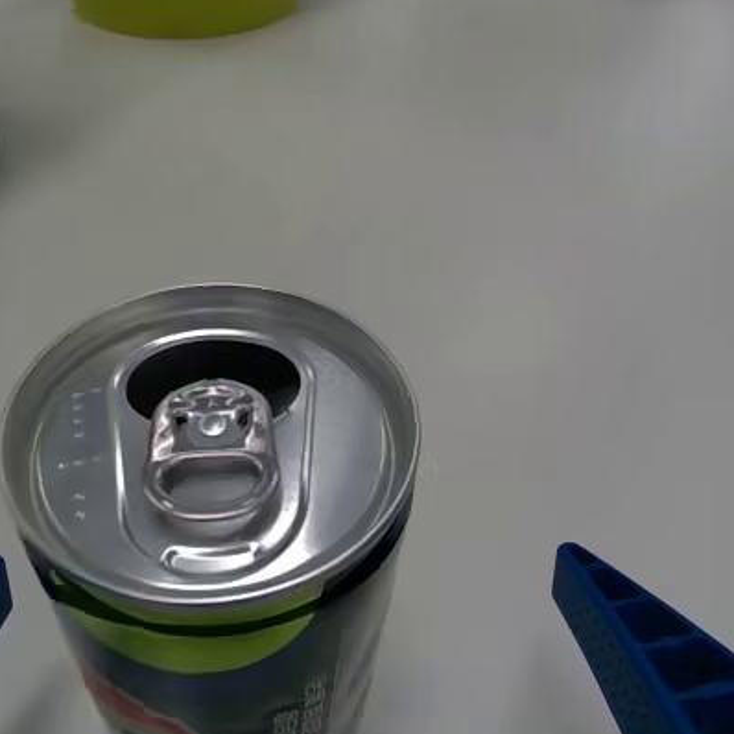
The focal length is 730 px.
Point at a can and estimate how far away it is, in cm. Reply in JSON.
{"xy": [218, 530], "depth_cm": 8.4}
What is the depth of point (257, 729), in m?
0.104
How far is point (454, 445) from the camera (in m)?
0.227
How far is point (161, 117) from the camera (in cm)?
38.3
